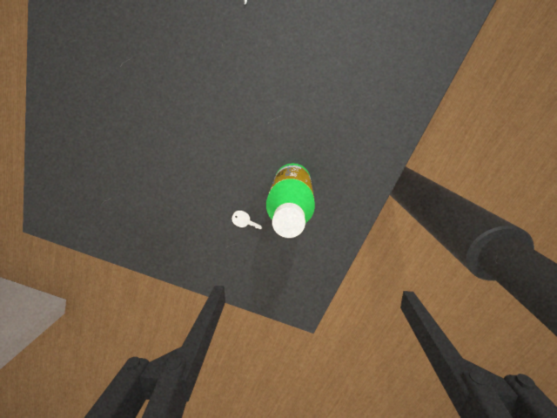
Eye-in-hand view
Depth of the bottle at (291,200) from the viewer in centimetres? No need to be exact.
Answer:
approximately 26 centimetres
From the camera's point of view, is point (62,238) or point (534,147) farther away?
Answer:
point (534,147)
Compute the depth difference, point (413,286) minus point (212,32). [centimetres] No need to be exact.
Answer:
approximately 90 centimetres
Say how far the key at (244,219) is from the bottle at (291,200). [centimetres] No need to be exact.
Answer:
approximately 17 centimetres
